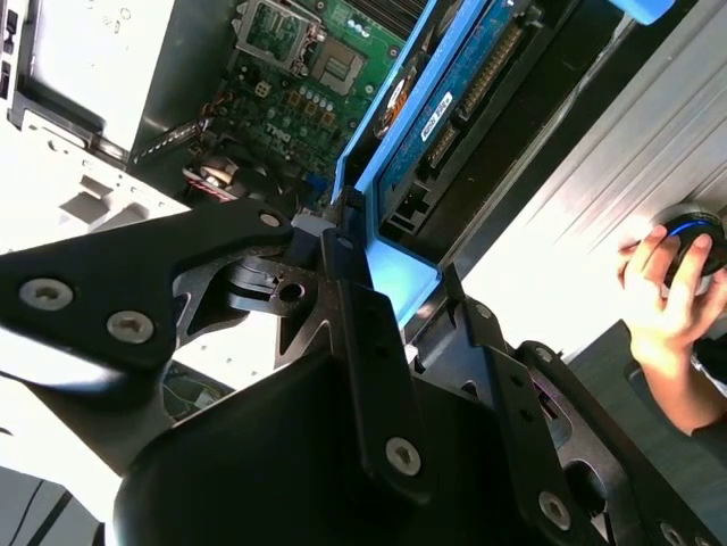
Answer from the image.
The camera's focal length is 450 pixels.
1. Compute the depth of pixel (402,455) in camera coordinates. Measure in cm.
Close to 6.7 centimetres.
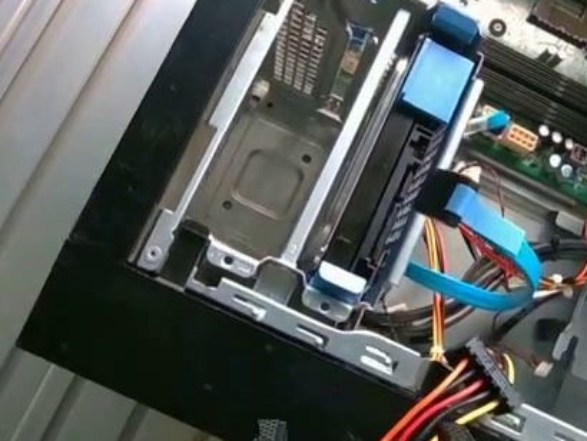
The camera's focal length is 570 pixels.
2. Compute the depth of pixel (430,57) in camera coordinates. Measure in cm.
Close to 20.8 centimetres.
